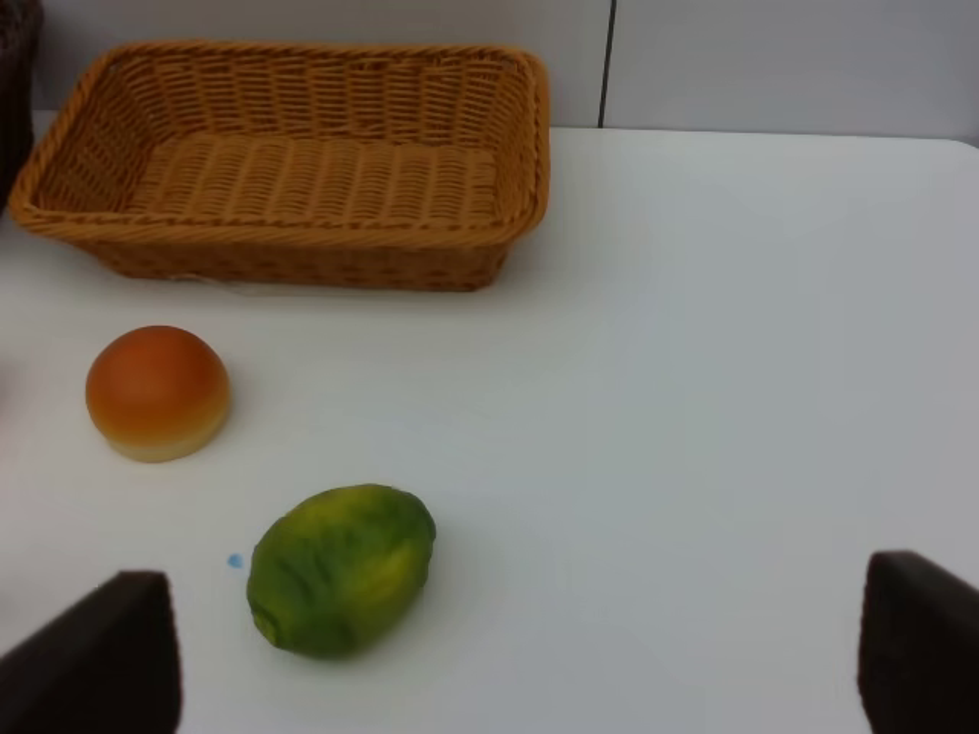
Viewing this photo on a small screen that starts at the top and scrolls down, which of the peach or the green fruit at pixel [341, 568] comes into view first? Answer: the peach
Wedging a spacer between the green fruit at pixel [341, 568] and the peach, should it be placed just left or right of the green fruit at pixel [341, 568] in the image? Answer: left
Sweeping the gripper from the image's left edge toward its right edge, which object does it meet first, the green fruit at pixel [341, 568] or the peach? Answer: the peach
